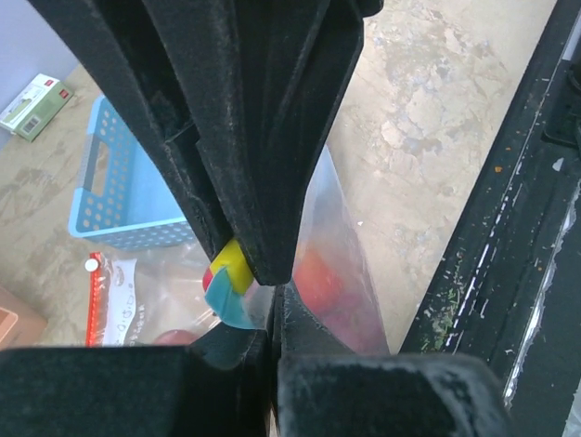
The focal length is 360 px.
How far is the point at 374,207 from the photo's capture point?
0.428 meters

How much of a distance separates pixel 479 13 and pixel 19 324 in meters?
0.734

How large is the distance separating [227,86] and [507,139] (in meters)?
0.463

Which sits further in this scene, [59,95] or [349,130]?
[59,95]

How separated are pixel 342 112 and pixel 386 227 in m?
0.177

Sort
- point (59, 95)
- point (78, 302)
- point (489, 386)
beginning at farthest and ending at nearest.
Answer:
point (59, 95), point (78, 302), point (489, 386)

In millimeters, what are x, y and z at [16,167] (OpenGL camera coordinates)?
(-447, 82, -589)

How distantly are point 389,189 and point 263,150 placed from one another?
374 millimetres

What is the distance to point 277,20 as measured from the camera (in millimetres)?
79

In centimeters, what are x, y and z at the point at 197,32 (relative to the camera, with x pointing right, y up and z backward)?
(-1.6, 3.1, -6.0)

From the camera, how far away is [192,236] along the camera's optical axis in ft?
1.463

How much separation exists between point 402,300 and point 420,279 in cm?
3.1

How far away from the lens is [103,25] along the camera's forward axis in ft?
0.216

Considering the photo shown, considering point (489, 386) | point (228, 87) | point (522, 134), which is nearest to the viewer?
point (489, 386)

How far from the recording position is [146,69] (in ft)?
0.237

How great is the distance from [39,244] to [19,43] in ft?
1.122

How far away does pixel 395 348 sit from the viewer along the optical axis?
362 mm

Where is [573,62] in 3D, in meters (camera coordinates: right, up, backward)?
(0.359, 0.198, -0.449)

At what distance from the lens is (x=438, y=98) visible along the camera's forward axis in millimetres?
472

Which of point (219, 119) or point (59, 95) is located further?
point (59, 95)

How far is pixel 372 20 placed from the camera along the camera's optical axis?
555 mm

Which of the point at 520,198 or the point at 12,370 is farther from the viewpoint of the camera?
the point at 520,198

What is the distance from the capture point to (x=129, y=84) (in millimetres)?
73
